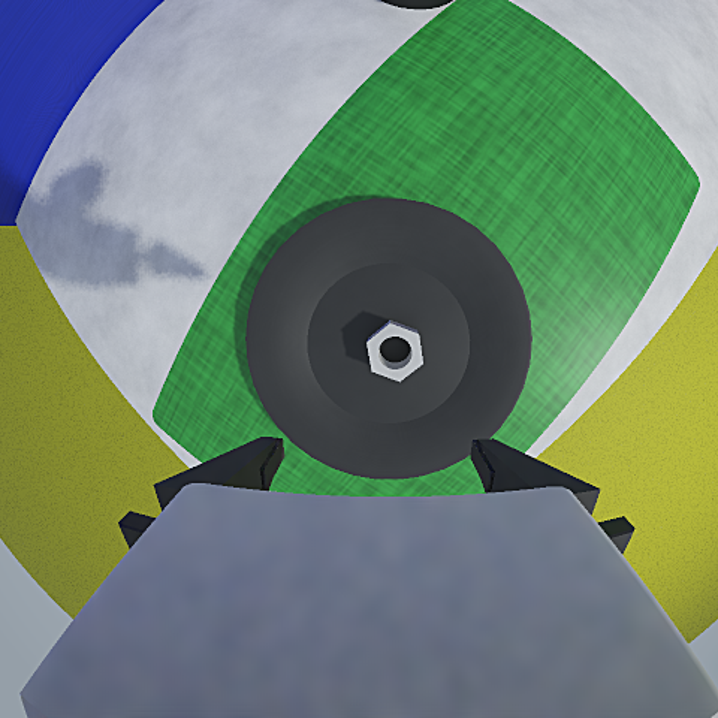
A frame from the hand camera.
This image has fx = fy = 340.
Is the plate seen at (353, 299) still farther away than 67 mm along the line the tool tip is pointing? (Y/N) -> Y.
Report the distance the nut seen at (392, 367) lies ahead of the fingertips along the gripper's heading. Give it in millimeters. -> 151 mm forward.
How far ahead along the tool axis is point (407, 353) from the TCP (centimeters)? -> 16.5 cm forward.
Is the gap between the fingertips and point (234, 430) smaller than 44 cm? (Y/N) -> Y.
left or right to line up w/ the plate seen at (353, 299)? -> left
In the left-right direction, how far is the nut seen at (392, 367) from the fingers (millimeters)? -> For the nut seen at (392, 367): 11 mm to the right.
